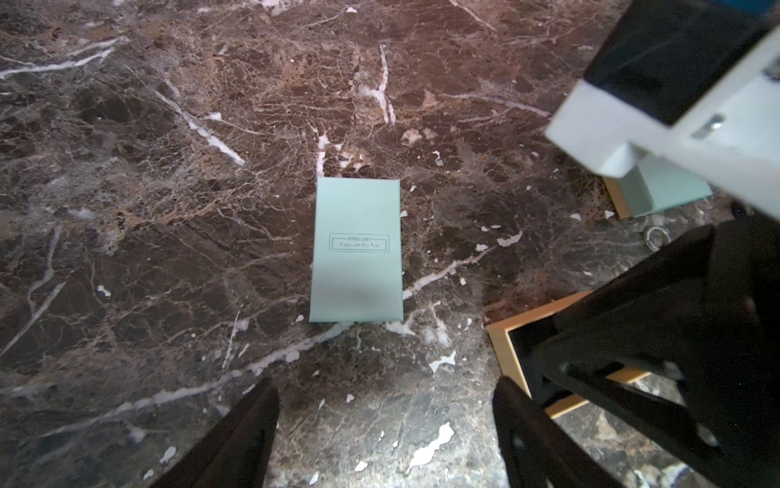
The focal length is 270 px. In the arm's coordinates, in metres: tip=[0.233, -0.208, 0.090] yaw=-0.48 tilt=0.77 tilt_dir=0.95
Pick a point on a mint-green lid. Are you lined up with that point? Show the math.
Mint-green lid: at (357, 249)
Spot straight below the gripper: (366, 362)
Gap right in the picture ≈ -0.009 m
Gap up in the picture ≈ 0.060 m
Picture right, in the arm's axes = (cos(yaw), sin(yaw)) = (cos(-0.48), sin(-0.48)) = (0.887, -0.462)
Picture up, in the arm's axes = (-sin(yaw), cos(yaw)) = (0.462, 0.887)
Move = gap right × picture right + gap up × picture up = -0.009 × (0.887, -0.462) + 0.060 × (0.462, 0.887) = (0.020, 0.057) m
Goal = tip + move = (0.233, -0.208) + (0.020, 0.057) = (0.253, -0.151) m
Distance to move = √(0.020² + 0.057²) = 0.060 m
Lined up (within 0.02 m)? 0.060 ≥ 0.02, so no
